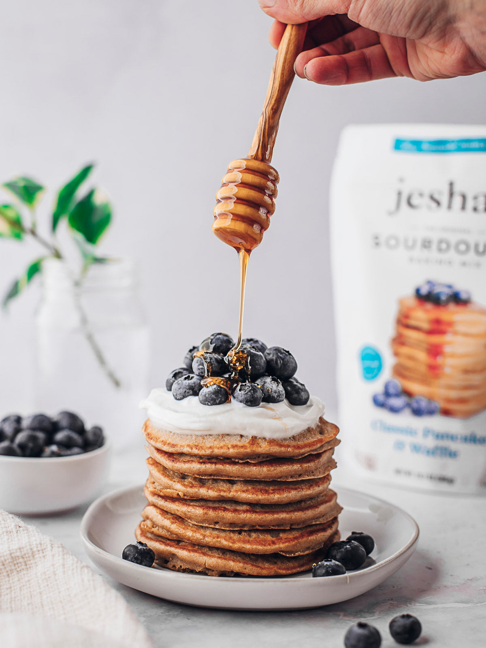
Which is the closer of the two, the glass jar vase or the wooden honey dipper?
Closer: the wooden honey dipper
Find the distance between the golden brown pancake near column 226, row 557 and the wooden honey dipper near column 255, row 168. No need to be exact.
Straight line: 19 centimeters.
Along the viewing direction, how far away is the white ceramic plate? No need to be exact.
About 46 centimeters.
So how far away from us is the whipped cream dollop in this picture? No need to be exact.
Close to 50 centimeters.
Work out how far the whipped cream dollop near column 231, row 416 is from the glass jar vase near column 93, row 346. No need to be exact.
About 29 centimeters, straight-line.
